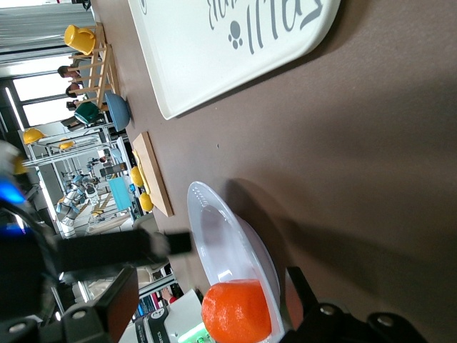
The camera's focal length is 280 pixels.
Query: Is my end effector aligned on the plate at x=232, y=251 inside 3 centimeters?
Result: No
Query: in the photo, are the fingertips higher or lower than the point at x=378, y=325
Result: Higher
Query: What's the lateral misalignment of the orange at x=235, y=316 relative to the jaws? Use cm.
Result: Right 1.7 centimeters
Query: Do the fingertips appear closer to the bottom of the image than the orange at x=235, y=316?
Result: No
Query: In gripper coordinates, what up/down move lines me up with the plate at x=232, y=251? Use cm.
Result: Down 6.5 centimeters
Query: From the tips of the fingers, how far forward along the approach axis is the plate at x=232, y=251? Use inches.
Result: 7.4 inches
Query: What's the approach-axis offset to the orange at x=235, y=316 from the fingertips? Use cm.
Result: 7.0 centimeters
